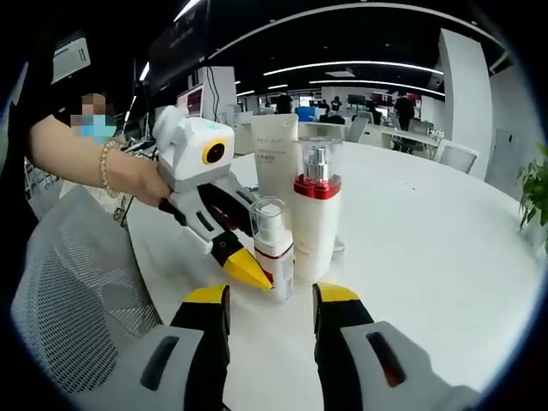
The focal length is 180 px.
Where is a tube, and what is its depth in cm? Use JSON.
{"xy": [275, 153], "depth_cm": 17.7}
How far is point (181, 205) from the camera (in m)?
0.163
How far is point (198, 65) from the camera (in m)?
0.488
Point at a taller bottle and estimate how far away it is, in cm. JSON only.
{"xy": [318, 210], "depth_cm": 15.3}
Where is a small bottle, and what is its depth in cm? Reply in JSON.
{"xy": [274, 244], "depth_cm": 14.2}
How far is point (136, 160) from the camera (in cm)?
18.0
